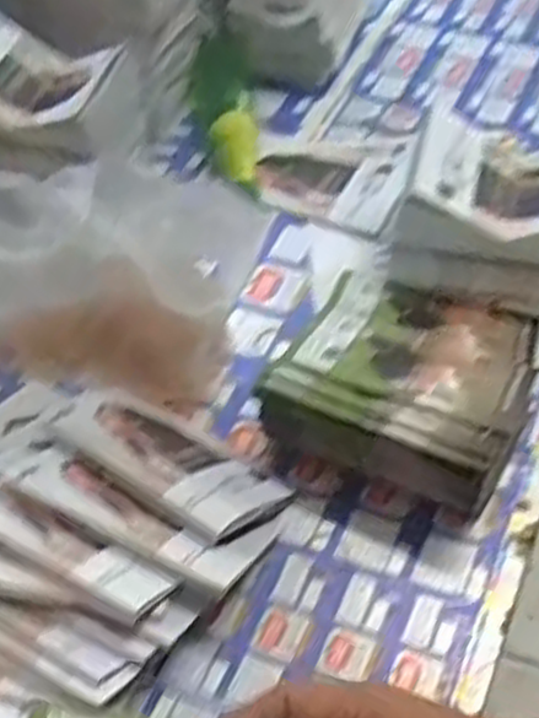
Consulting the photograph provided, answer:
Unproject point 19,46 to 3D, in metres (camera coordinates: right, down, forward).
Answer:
(-0.228, -0.276, 0.930)

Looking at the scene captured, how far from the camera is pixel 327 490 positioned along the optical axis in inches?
27.96

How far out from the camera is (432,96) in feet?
3.477

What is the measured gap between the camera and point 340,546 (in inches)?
26.37

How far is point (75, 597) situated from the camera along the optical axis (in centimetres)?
58.1

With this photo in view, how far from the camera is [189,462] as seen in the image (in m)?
0.679

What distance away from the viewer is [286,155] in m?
0.954

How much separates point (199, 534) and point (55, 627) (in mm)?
115

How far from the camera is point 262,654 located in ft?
2.011

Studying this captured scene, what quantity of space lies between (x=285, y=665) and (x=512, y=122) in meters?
0.679

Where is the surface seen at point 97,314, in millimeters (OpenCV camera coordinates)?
(-139, -31, 775)

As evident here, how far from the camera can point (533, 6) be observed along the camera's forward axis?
1.147m

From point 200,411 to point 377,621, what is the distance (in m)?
0.233

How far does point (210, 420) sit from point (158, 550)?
170mm

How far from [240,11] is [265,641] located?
69.7 cm

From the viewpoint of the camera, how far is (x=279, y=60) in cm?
109.0

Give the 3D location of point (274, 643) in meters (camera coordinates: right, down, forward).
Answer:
(0.003, 0.198, 0.620)

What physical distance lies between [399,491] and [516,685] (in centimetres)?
77.3
